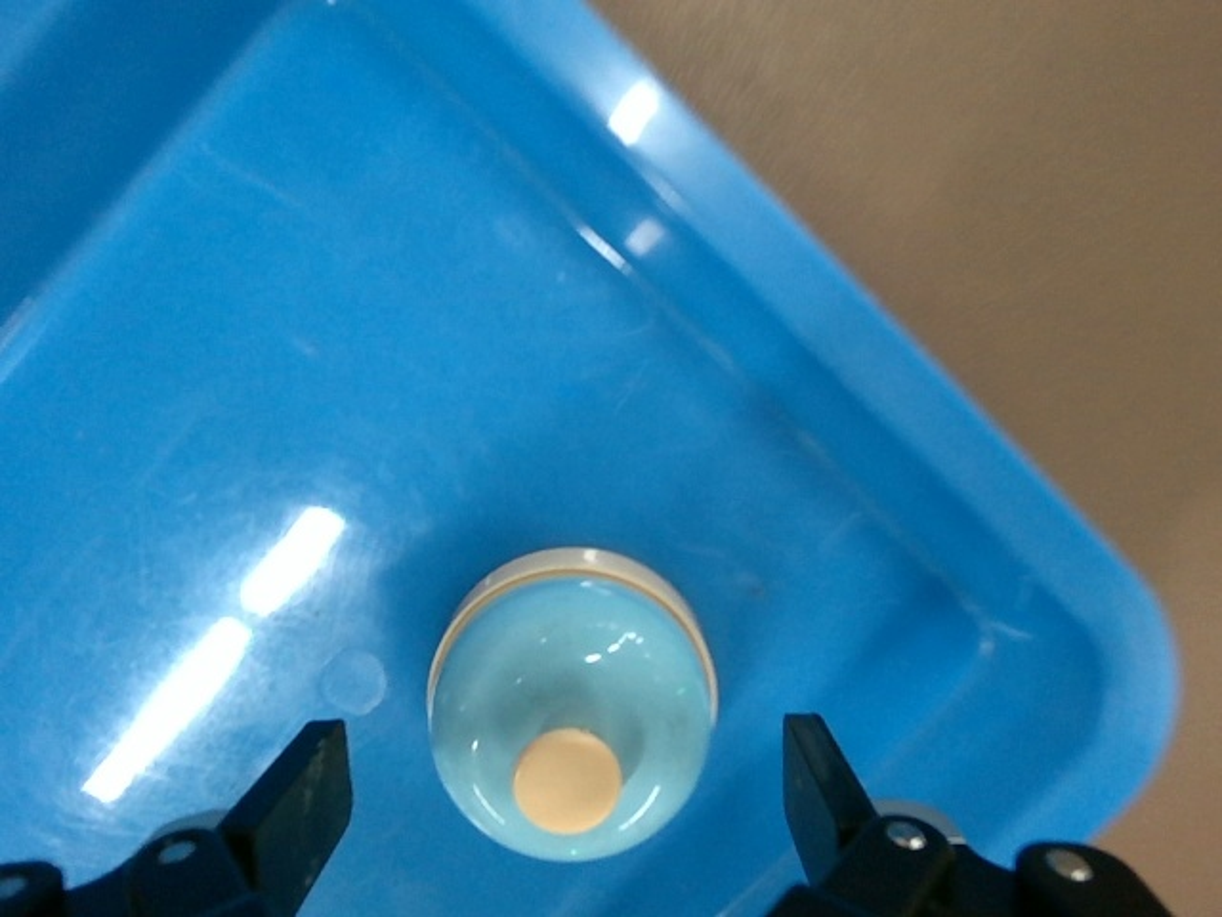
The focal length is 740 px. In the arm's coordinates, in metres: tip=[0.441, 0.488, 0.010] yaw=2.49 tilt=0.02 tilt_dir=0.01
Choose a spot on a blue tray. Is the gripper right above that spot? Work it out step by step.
Blue tray: pixel (401, 276)
Where the gripper would land: (566, 730)
Error right in the picture ≈ -0.034 m
Error up in the picture ≈ 0.101 m
Picture right, in the arm's axes = (cos(yaw), sin(yaw)) = (cos(2.49), sin(2.49)) = (-0.795, 0.606)
Picture up, in the arm's axes = (-sin(yaw), cos(yaw)) = (-0.606, -0.795)
Move = error right · picture right + error up · picture up = -0.034 · (-0.795, 0.606) + 0.101 · (-0.606, -0.795) = (-0.034, -0.101) m
Target = tip + move = (0.441, 0.488) + (-0.034, -0.101) = (0.407, 0.387) m
Length of the move = √((-0.034)² + (-0.101)²) = 0.107 m
Lined up (within 0.02 m)? 0.107 ≥ 0.02, so no
